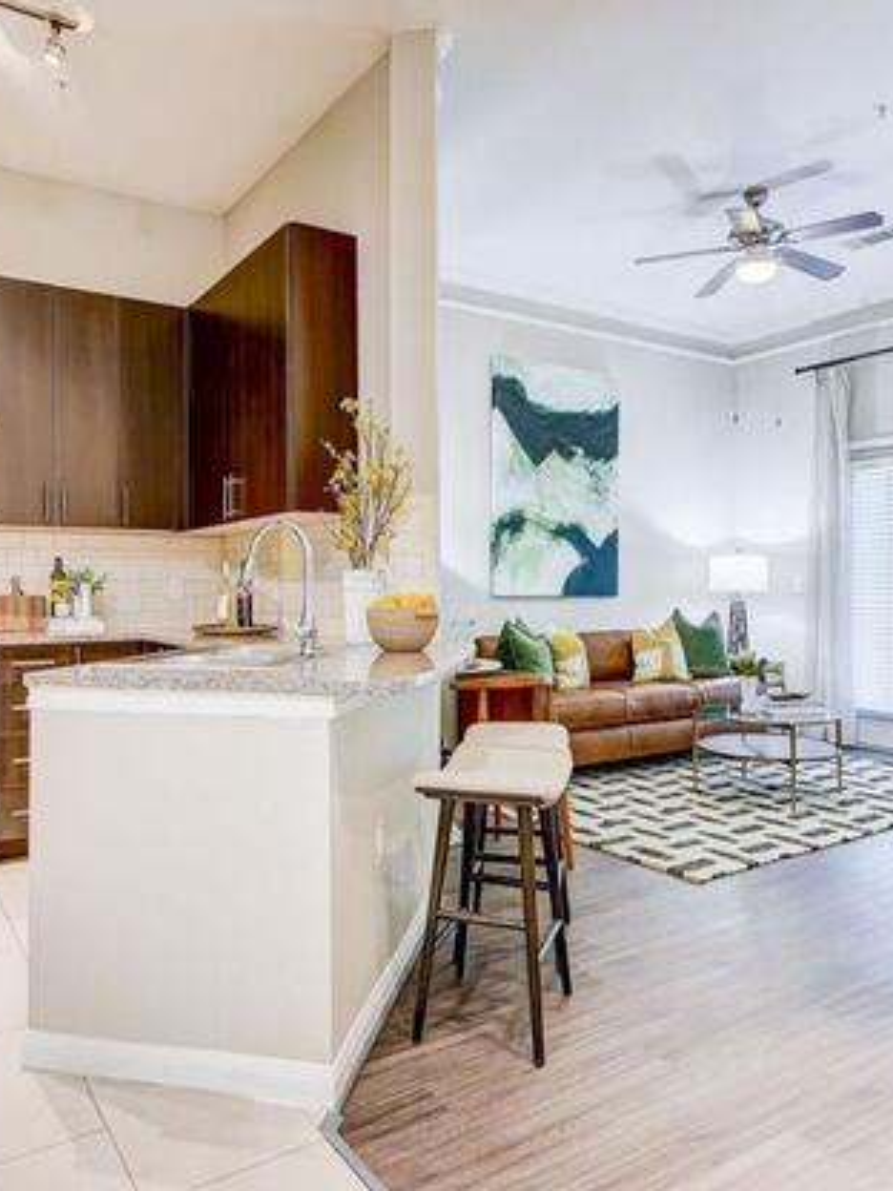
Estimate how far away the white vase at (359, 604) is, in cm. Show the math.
Opposite edges: (359, 568), (359, 644)
True size ≈ 26.2 cm
Size in pixels = 644 − 568 = 76 px
Focal length ≈ 920 px
Distance = focal length × true size ÷ size in pixels = 920 × 26.2 ÷ 76 = 317.2 cm
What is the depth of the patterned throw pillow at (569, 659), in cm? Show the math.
Opposite edges: (566, 630), (573, 689)
True size ≈ 38.8 cm
Size in pixels = √((573 − 566)² + (689 − 630)²) = 59 px
Distance = focal length × true size ÷ size in pixels = 920 × 38.8 ÷ 59 = 605.0 cm
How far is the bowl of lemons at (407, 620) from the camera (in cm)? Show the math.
Opposite edges: (366, 623), (438, 623)
True size ≈ 22.0 cm
Size in pixels = 438 − 366 = 72 px
Distance = focal length × true size ÷ size in pixels = 920 × 22.0 ÷ 72 = 281.1 cm
